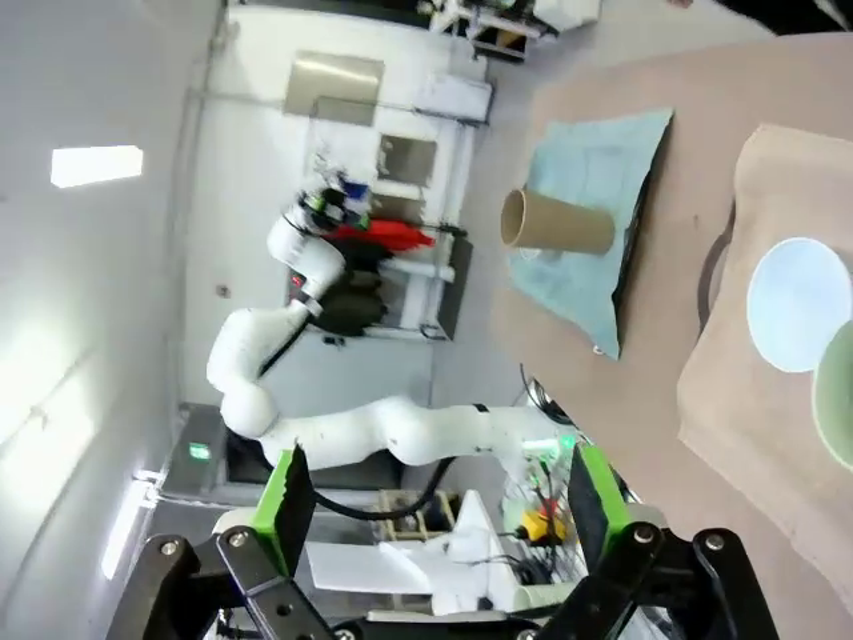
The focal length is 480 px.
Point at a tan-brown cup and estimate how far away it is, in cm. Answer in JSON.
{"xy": [537, 220], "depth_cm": 62.7}
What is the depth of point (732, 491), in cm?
42.0
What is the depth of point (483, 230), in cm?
374.3
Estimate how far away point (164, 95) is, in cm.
276.3
